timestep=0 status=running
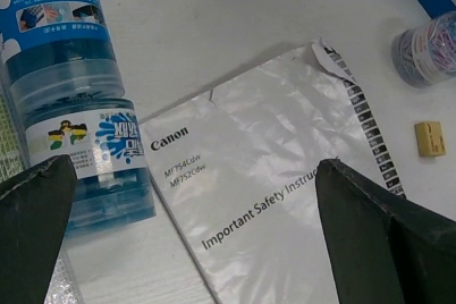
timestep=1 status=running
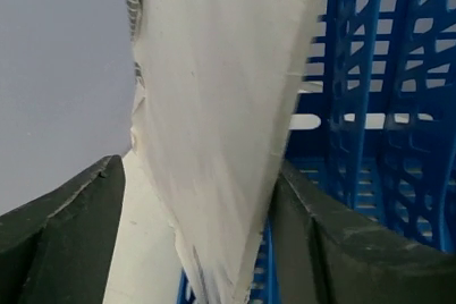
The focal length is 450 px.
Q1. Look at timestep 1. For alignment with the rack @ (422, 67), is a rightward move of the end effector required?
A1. yes

